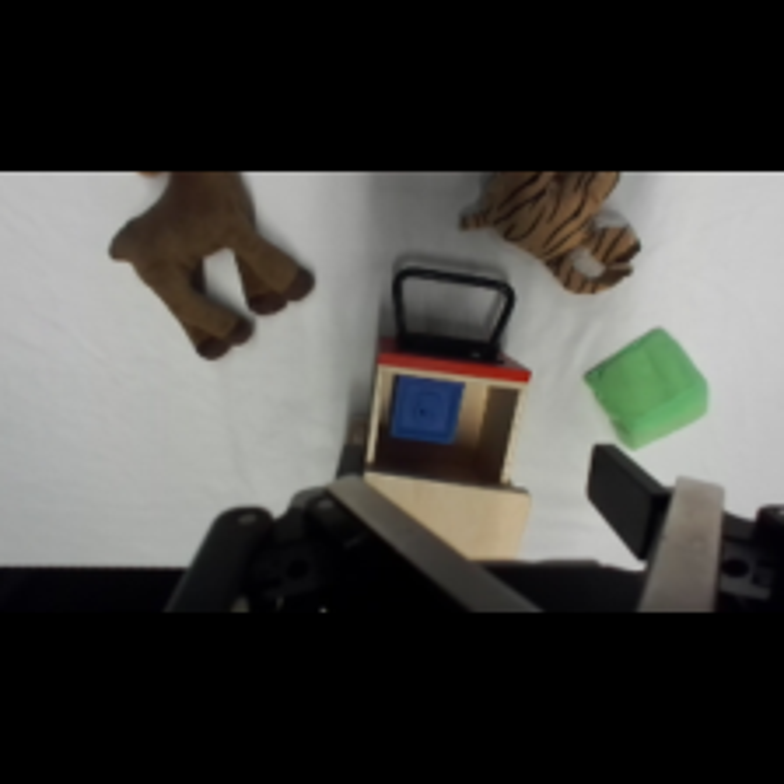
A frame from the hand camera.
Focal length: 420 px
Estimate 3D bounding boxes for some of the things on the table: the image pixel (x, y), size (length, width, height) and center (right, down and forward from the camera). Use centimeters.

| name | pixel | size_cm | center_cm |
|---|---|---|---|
| brown plush toy | [201, 215] | [12.4, 11.8, 4.7] | [-14.7, -10.6, 35.4] |
| green cube | [649, 390] | [8.6, 8.5, 4.5] | [24.0, 0.1, 39.6] |

